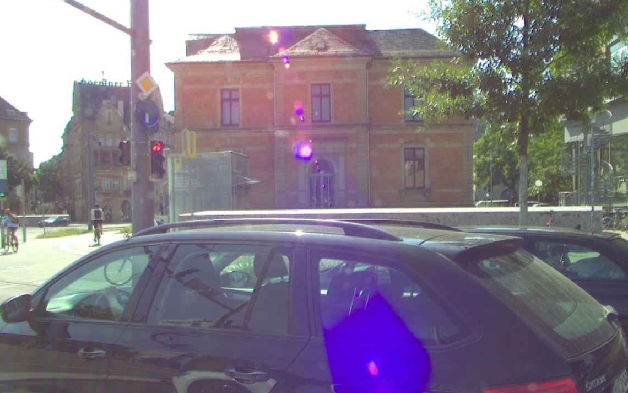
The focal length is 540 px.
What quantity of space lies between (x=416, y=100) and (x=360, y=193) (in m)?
26.1

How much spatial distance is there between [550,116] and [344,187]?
2816 cm

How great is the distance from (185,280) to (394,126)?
33.8 meters

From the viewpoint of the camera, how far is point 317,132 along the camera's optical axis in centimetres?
3558

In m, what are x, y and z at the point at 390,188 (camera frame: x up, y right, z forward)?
(0.48, 5.13, 35.93)

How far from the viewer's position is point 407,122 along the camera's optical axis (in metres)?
36.1

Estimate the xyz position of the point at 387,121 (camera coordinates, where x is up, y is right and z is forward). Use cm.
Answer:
(477, 491, 3608)

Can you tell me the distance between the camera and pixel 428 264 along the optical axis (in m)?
2.03

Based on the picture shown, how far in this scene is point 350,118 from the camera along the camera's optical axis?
35536 millimetres

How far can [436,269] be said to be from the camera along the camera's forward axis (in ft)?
6.61

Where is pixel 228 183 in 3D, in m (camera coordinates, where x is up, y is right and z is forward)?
(0.60, -4.30, 27.42)

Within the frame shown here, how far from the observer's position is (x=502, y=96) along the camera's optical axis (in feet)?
22.7

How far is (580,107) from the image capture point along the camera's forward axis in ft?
22.0

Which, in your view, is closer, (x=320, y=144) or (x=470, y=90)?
(x=470, y=90)

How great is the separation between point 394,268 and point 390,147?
3433 centimetres

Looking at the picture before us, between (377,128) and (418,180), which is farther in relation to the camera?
(418,180)

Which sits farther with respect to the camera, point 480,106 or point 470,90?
point 480,106

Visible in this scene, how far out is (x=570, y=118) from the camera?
23.0ft

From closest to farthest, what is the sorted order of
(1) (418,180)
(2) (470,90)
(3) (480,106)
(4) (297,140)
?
(2) (470,90) → (3) (480,106) → (4) (297,140) → (1) (418,180)

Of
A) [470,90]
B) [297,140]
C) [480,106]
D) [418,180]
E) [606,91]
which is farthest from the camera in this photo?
[418,180]

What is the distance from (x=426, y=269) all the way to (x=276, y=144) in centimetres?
3404

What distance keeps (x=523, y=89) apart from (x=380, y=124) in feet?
94.9

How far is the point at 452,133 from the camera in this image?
117 feet
